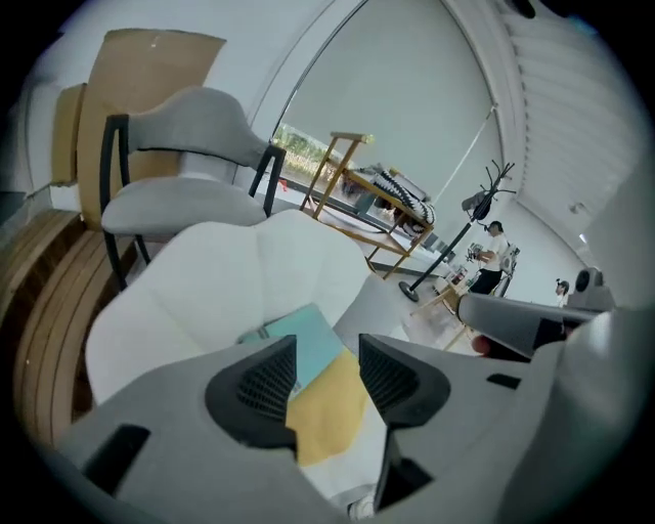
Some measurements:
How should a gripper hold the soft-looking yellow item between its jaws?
Gently, without crushing or creasing it.

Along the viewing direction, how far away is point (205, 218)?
Point (205, 218) is at a depth of 11.9 inches.

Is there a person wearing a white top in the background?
Yes, a person in a white top is standing in the background.

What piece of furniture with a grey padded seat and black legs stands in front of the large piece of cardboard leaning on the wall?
Chair

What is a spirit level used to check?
A spirit level is used to check whether a surface is perfectly horizontal or vertical.

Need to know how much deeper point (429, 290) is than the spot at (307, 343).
From the camera, point (429, 290) is more distant than the spot at (307, 343) by 66.7 inches.

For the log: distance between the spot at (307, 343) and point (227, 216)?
The straight-line distance between the spot at (307, 343) and point (227, 216) is 15.8 inches.

